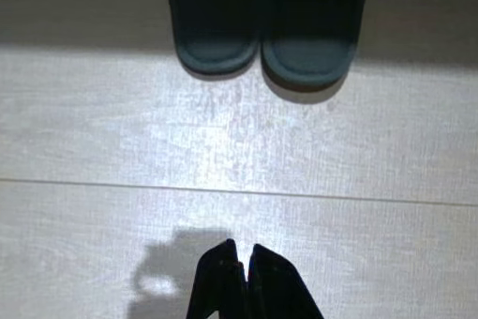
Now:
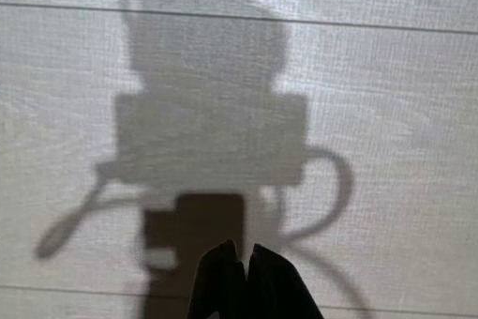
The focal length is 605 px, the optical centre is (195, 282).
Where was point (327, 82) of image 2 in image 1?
[289, 234]
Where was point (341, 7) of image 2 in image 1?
[295, 184]
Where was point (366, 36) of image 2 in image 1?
[314, 203]
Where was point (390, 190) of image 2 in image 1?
[343, 313]
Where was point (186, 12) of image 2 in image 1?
[187, 188]
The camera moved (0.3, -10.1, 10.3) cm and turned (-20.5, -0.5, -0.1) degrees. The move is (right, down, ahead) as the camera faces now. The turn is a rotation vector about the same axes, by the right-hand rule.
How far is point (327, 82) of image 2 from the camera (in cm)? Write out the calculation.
Same point in image 1: (289, 234)
Lens distortion: small
With the camera's turn undone = (289, 234) rotated by (20.5, 0.5, 0.1) degrees = (304, -1)
Shift in y = -1 - 82 = -83 px
Pixels from centre = -1 - 282 = -283 px
Depth = (focal length * move down - pixels from centre * move ahead) / shift = (605 * (-10.1) - (-283) * 10.3) / (-83) = (-6110.5 - (-2914.9)) / (-83) = -3195.6 / (-83) = 38.5 cm
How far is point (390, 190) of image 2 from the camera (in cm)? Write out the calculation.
Same point in image 1: (343, 313)
Lens distortion: small
With the camera's turn undone = (343, 313) rotated by (20.5, 0.5, 0.1) degrees = (356, 91)
Shift in y = 91 - 190 = -99 px
Pixels from centre = 91 - 282 = -191 px
Depth = (focal length * move down - pixels from centre * move ahead) / shift = (605 * (-10.1) - (-191) * 10.3) / (-99) = (-6110.5 - (-1967.3)) / (-99) = -4143.2 / (-99) = 41.9 cm
